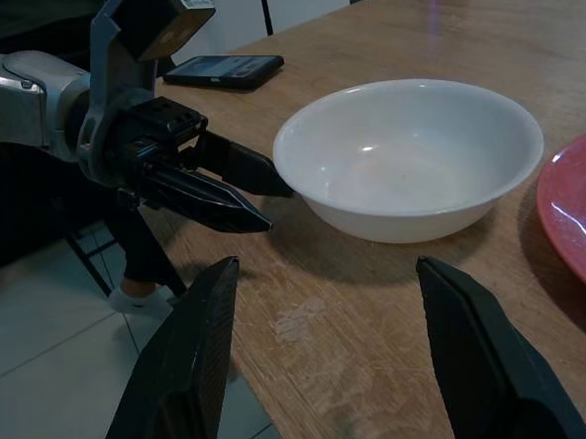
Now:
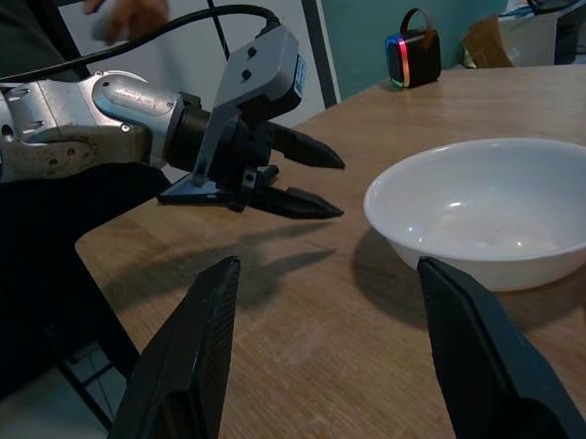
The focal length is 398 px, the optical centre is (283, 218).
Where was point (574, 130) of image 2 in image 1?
[583, 52]
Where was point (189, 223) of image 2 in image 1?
[190, 104]
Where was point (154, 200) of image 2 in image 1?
[159, 79]
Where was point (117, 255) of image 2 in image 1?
hidden
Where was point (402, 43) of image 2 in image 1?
out of view
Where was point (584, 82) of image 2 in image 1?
out of view
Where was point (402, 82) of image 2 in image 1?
out of view
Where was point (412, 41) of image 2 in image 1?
out of view
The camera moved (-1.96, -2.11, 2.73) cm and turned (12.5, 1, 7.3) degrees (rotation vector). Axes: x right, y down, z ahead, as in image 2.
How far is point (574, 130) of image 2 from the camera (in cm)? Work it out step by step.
In image 1: (583, 52)
Lens distortion: small
Corrected for the turn = (583, 52) rotated by (-12.5, -1, -7.3) degrees = (535, 116)
Parallax in x = 535 − 574 = -39 px
Pixels from centre = 535 − 283 = 252 px
Depth = (focal length × move right − pixels from centre × move ahead) / parallax = (398 × (-1.96) − 252 × 2.73) / (-39) = (-780.08 − 687.96) / (-39) = -1468.04 / (-39) = 37.6 cm
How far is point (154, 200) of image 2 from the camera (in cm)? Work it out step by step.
In image 1: (159, 79)
Lens distortion: small
Corrected for the turn = (159, 79) rotated by (-12.5, -1, -7.3) degrees = (147, 186)
Parallax in y = 186 − 200 = -14 px
Pixels from centre = 186 − 218 = -32 px
Depth = (focal length × move down − pixels from centre × move ahead) / parallax = (398 × (-2.11) − (-32) × 2.73) / (-14) = (-839.78 − (-87.36)) / (-14) = -752.42 / (-14) = 53.7 cm
